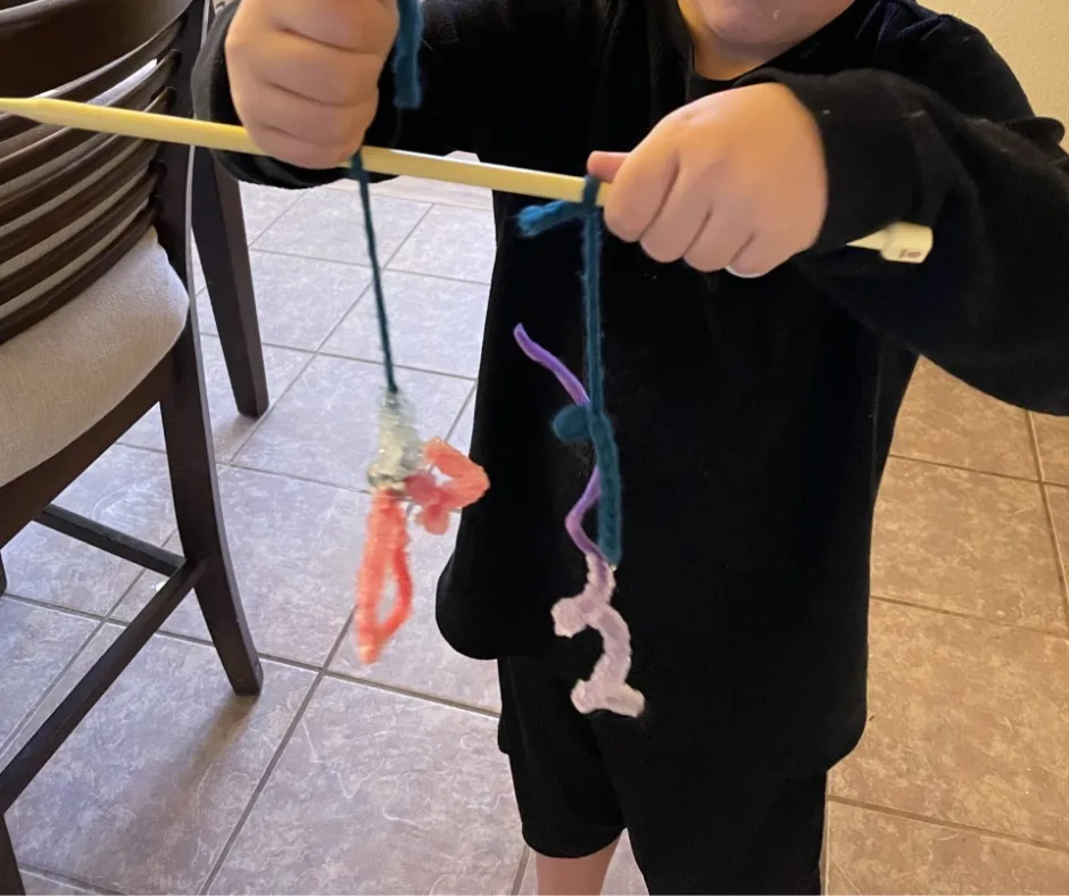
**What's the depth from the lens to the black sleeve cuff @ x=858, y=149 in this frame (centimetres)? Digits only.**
61.6

